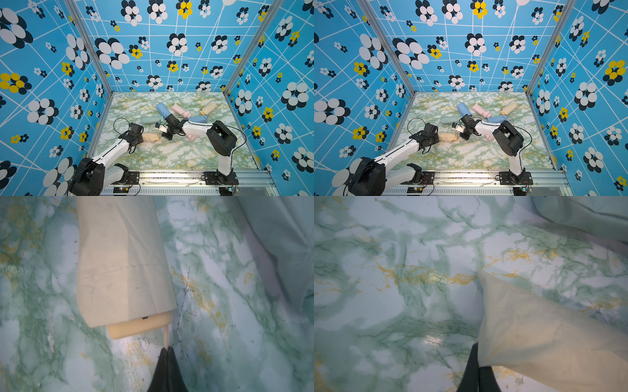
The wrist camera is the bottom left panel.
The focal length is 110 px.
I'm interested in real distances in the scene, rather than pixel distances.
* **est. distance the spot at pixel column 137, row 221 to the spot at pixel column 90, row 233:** 3.4cm
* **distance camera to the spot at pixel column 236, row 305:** 10.9cm
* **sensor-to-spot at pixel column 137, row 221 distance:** 8.5cm
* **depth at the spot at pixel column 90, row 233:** 7.6cm
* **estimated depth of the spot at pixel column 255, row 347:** 10.3cm
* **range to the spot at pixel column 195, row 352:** 10.6cm
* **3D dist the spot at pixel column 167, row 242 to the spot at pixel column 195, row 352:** 11.0cm
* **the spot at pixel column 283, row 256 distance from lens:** 8.5cm
